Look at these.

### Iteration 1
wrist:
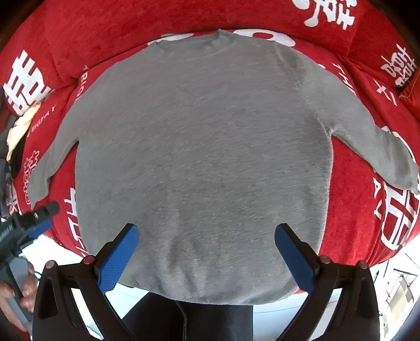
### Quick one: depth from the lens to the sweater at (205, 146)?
17.7 cm.


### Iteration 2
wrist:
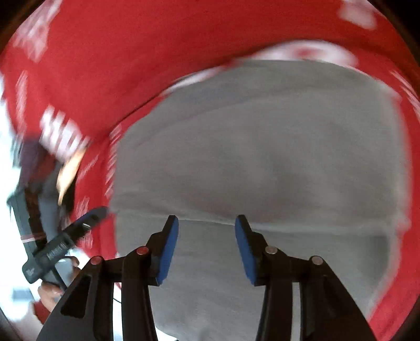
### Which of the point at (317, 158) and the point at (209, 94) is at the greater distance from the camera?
the point at (209, 94)

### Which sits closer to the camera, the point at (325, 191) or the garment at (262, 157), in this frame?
Should be the point at (325, 191).

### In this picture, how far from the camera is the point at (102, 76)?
It's roughly 19.2 cm from the lens.

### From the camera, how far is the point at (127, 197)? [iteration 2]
It's roughly 24.3 cm from the lens.


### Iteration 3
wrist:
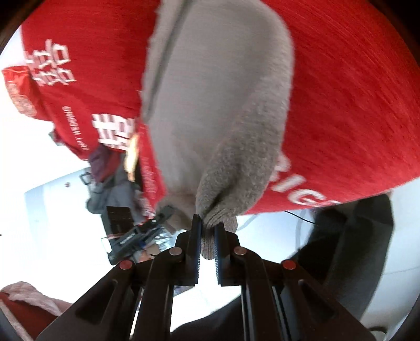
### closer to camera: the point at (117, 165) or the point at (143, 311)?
That would be the point at (143, 311).

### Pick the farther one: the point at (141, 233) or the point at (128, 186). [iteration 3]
The point at (128, 186) is further away.

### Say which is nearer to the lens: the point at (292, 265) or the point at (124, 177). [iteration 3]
It's the point at (292, 265).

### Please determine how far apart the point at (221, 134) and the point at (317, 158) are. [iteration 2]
About 11.0 cm.

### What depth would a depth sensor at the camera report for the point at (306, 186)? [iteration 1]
About 16.6 cm from the camera.

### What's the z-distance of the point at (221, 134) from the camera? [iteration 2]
Around 18.5 cm.

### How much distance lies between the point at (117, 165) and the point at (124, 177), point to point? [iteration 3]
roughly 9.3 cm

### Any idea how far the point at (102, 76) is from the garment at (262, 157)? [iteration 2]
roughly 28.2 cm

